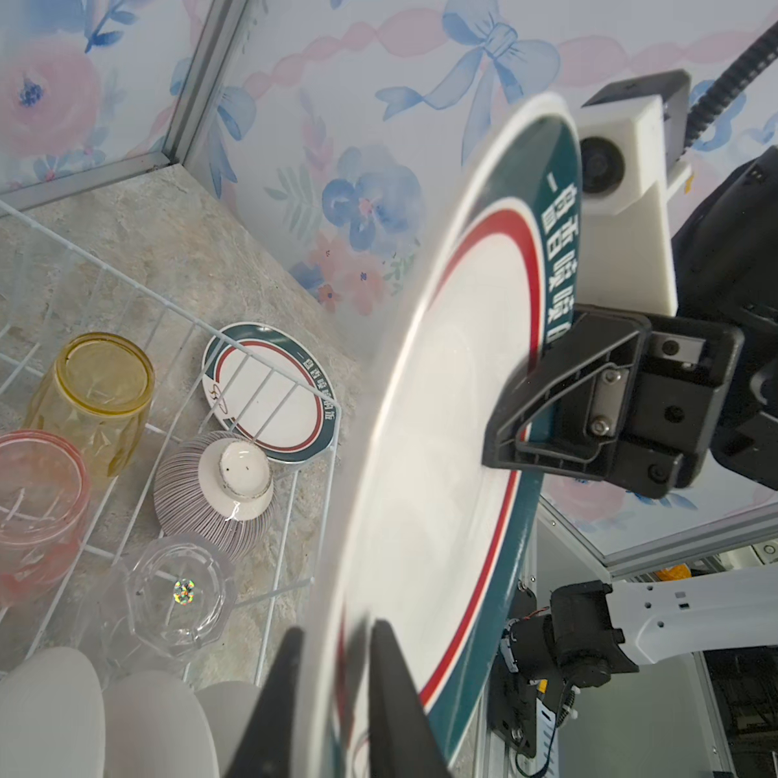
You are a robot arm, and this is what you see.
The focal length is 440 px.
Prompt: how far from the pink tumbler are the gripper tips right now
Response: Around 21.5 cm, I'd say.

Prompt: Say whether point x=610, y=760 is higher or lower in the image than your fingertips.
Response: Point x=610, y=760 is lower in the image.

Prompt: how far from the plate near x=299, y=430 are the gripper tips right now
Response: Around 41.3 cm, I'd say.

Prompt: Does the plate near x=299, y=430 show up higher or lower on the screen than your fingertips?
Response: The plate near x=299, y=430 is higher in the image.

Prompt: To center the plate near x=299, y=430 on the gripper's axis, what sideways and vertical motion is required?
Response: Go 3.1 cm left and 16.9 cm down.

